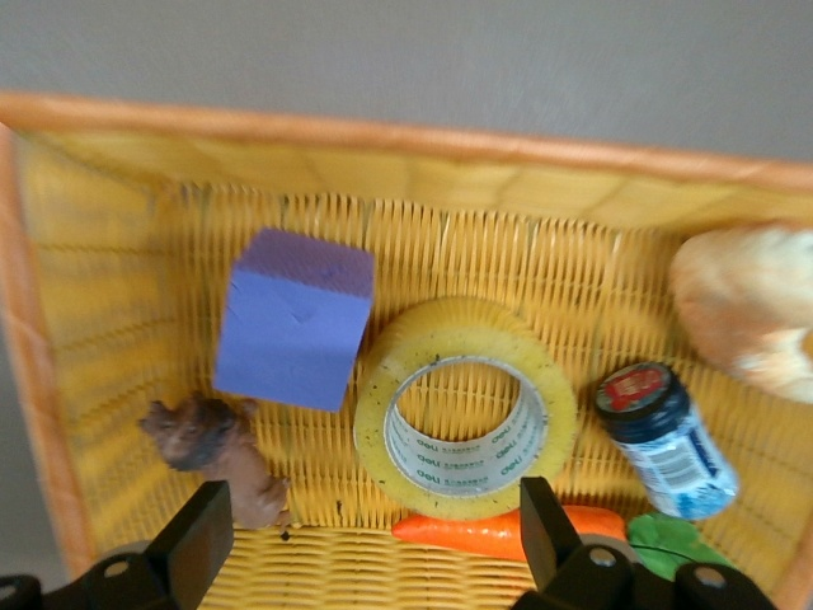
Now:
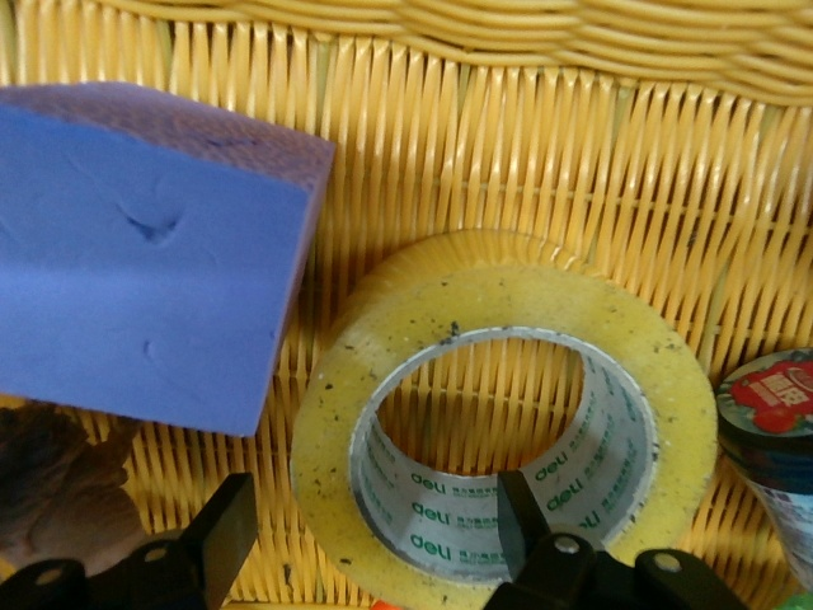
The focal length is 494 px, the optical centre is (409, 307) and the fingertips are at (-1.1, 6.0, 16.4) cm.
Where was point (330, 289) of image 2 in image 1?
[369, 331]
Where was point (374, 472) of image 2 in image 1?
[396, 435]
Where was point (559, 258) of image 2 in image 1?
[499, 314]
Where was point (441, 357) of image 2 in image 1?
[434, 369]
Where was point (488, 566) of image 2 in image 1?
[460, 487]
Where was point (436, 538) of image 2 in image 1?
[431, 472]
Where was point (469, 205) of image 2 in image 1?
[448, 283]
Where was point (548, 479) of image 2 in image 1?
[498, 442]
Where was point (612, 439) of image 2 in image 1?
[530, 415]
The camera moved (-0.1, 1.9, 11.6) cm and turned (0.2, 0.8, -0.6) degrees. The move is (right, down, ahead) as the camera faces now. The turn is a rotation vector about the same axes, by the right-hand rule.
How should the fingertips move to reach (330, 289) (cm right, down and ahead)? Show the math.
Match in image 1: (369, 331)
Lens distortion: small
With the camera's turn undone = (369, 331) rotated by (-0.2, -0.8, 0.6) degrees = (362, 332)
Shift in y = 332 − 289 = 43 px
Pixels from centre = 332 − 307 = 25 px
Depth = (focal length × move down − pixels from centre × move ahead) ÷ shift = (494 × 1.9 − 25 × 11.6) ÷ 43 = (938.6 − 290) ÷ 43 = 648.6 ÷ 43 = 15.1 cm
Right of the camera = (x − centre x) × depth ÷ focal length = (330 − 409) × 15.1 ÷ 494 = -2.4 cm
Down from the camera = (y − centre y) × depth ÷ focal length = (289 − 307) × 15.1 ÷ 494 = -0.6 cm
From the fingertips = (right, down, depth) − fingertips = (-2.4, -0.6, 15.1) − (-1.1, 6.0, 16.4) = (-1.3, -6.6, -1.3) cm
Is that point where the fingertips would close? no
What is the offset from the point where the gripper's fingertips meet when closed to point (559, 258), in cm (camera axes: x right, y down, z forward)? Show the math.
Match in image 1: (499, 314)
Lens distortion: small
With the camera's turn undone = (499, 314) rotated by (-0.2, -0.8, 0.6) degrees = (492, 317)
Shift in x = 492 − 559 = -67 px
Pixels from centre = 492 − 409 = 83 px
Depth = (focal length × move right − pixels from centre × move ahead) ÷ shift = (494 × (-0.1) − 83 × 11.6) ÷ (-67) = (-49.4 − 962.8) ÷ (-67) = -1012.2 ÷ (-67) = 15.1 cm
Right of the camera = (x − centre x) × depth ÷ focal length = (559 − 409) × 15.1 ÷ 494 = 4.6 cm
Down from the camera = (y − centre y) × depth ÷ focal length = (258 − 307) × 15.1 ÷ 494 = -1.5 cm
From the fingertips = (right, down, depth) − fingertips = (4.6, -1.5, 15.1) − (-1.1, 6.0, 16.4) = (5.7, -7.5, -1.3) cm
Is that point where the fingertips would close? no
